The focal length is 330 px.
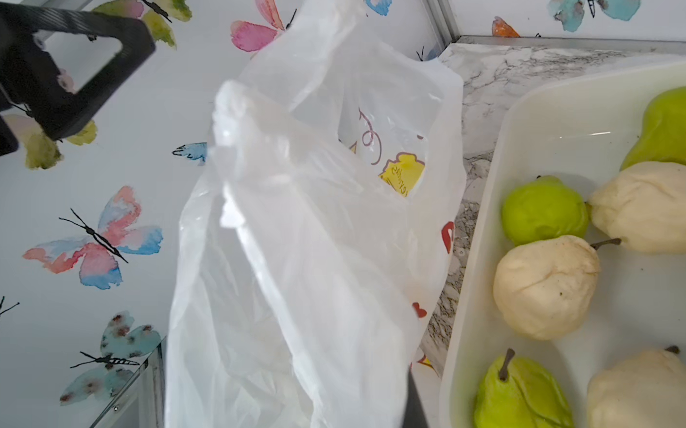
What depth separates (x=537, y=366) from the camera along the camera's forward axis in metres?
0.24

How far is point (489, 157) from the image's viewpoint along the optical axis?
410 mm

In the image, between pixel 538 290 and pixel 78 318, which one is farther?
pixel 78 318

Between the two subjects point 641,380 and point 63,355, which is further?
point 63,355

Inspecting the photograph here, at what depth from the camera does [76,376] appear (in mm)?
569

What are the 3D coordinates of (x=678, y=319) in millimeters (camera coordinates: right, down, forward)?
(255, 75, 227)

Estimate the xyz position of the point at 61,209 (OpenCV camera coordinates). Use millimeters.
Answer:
(-376, -8, 483)

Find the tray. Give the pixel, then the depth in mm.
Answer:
[478,255], 275 mm

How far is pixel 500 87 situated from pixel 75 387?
79.1cm

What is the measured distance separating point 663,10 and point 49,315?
90.0 cm

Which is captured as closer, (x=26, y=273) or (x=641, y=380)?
(x=641, y=380)

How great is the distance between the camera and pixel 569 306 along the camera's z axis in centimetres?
22.7

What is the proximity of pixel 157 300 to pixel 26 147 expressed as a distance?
0.882ft

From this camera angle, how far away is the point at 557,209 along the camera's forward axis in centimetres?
26.5

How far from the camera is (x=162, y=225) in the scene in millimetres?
550

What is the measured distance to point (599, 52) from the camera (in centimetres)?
39.0

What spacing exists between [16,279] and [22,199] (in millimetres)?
105

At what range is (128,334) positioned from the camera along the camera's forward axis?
58.7cm
